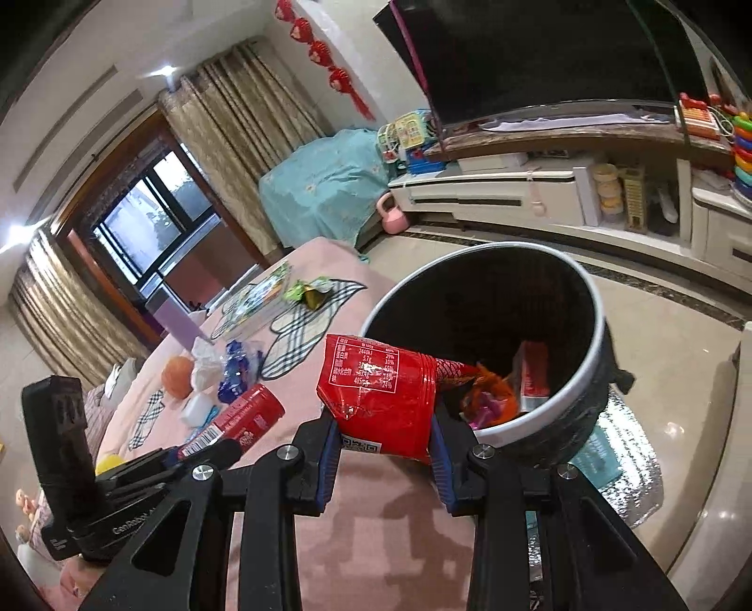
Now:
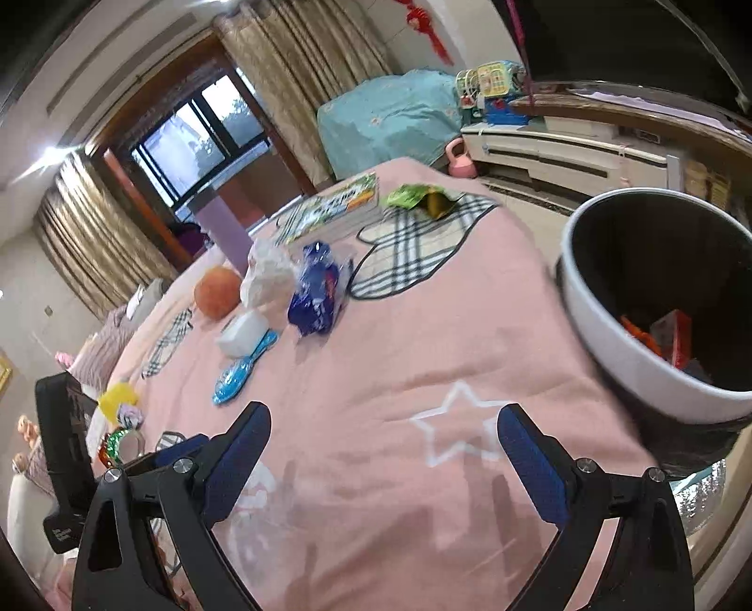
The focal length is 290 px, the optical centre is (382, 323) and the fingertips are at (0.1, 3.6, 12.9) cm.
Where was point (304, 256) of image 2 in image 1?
[226, 352]
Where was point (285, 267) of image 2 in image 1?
[217, 360]
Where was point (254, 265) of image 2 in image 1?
[196, 361]
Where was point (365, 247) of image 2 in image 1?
[273, 336]
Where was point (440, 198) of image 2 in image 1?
[314, 293]
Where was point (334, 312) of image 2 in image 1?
[249, 391]
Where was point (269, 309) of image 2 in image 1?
[211, 391]
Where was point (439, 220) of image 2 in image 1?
[318, 310]
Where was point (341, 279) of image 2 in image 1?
[251, 367]
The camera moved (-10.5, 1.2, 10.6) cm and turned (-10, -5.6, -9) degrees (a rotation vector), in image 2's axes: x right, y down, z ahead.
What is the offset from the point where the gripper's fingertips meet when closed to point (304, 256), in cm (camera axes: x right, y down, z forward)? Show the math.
Match in image 1: (226, 352)
Lens distortion: too large to triangulate
Depth: about 28.3 cm
Right of the camera: about -7.9 cm
Down from the camera: about -6.8 cm
Offset = (right, down, depth) - fingertips = (-7.9, -6.8, 28.3) - (0.1, 3.6, 12.9) = (-8.0, -10.4, 15.4) cm
Is that point where the fingertips would close? no
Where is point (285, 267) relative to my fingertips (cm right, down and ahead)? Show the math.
Match in image 1: (217, 360)
Lens distortion: too large to triangulate
Depth: about 29.8 cm
Right of the camera: about -10.4 cm
Down from the camera: about -6.0 cm
Offset = (right, down, depth) - fingertips = (-10.4, -6.0, 29.8) - (0.1, 3.6, 12.9) = (-10.5, -9.6, 16.9) cm
Is that point where the fingertips would close? no
